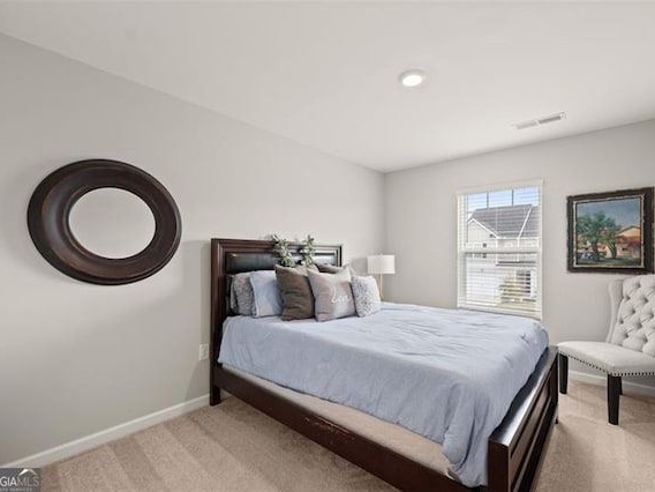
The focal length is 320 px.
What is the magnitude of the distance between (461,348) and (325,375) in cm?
79

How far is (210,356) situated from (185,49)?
2.28 metres

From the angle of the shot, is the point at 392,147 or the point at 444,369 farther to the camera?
the point at 392,147

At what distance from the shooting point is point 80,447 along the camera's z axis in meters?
2.12

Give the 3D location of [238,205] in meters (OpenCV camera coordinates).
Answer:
(-0.82, -0.38, 3.02)

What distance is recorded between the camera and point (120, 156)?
2331 mm

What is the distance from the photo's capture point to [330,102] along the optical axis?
8.70 feet

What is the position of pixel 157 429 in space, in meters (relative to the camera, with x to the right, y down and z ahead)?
(-1.23, 1.33, 2.40)

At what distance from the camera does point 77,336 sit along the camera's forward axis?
2143 mm

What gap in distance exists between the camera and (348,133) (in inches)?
131

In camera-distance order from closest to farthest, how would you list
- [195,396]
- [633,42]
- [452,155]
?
[633,42] → [195,396] → [452,155]

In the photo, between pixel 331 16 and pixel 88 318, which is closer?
pixel 331 16

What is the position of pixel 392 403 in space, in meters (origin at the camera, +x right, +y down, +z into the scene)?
(0.32, 0.76, 1.56)

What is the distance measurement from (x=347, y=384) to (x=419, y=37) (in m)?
1.99

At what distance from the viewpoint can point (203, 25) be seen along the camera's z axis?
180 centimetres

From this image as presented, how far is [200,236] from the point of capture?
275 cm

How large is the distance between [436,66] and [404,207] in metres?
2.61

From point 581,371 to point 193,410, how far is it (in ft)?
12.2

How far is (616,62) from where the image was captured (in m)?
2.01

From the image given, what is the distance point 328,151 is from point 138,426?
3.19 meters

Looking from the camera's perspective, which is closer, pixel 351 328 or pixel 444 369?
pixel 444 369

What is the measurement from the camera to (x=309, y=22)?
174cm

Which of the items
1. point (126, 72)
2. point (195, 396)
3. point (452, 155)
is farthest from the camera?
point (452, 155)
